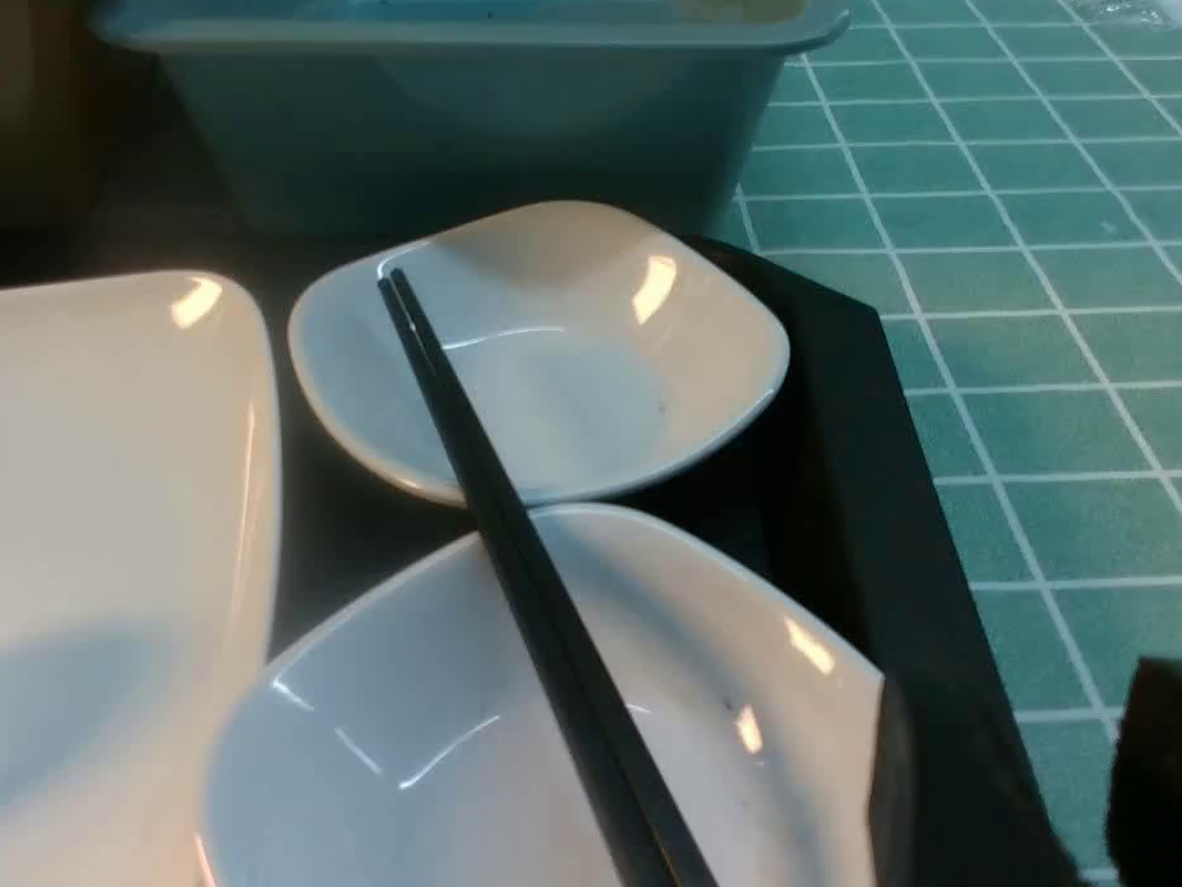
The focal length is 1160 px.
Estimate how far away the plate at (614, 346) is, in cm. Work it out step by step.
Real size ≈ 12.3 cm
Edges: (327, 429), (745, 292)
Apparent size = √((745 - 327)² + (429 - 292)²) = 440 px
Depth = focal length × real size / apparent size = 1160 × 12.3 / 440 = 32.4 cm
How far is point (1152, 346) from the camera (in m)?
0.38
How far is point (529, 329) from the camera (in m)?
0.35
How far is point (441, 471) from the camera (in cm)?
28.6
